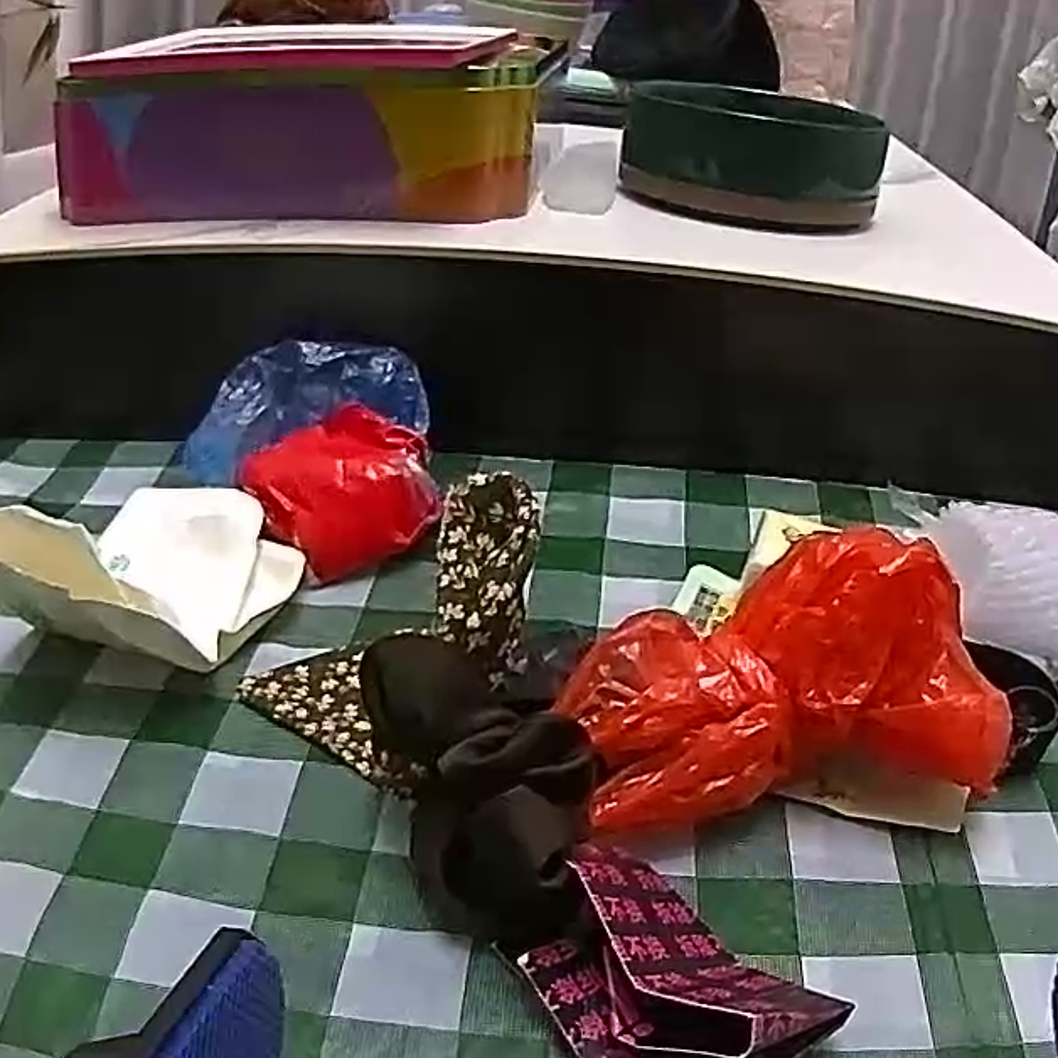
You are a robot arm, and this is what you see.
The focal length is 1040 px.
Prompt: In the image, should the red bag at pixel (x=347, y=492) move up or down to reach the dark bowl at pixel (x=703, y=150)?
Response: Up.

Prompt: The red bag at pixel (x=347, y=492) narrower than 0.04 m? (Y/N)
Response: N.

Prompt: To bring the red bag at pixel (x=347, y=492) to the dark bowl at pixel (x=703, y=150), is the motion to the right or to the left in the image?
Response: Right.

